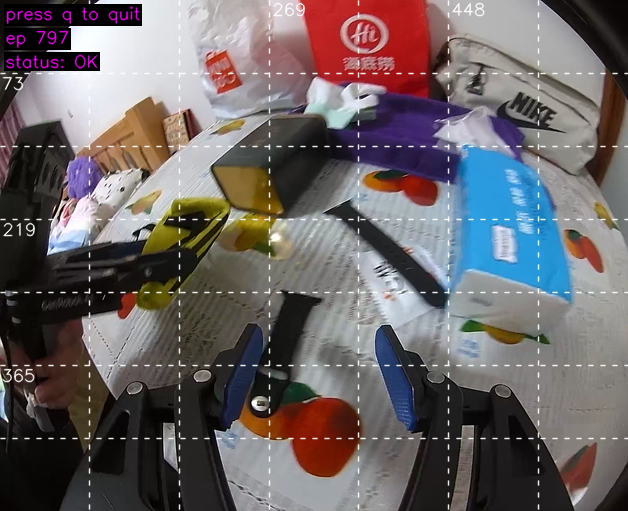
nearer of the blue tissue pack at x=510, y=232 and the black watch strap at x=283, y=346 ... blue tissue pack
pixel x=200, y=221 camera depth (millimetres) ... 175
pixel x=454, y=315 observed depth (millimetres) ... 149
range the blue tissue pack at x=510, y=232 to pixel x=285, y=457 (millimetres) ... 197
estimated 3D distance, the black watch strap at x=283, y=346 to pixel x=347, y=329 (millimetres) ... 46
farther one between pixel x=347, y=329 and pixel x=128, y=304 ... pixel x=128, y=304
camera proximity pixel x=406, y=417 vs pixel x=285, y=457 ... pixel x=406, y=417
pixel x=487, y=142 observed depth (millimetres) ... 211
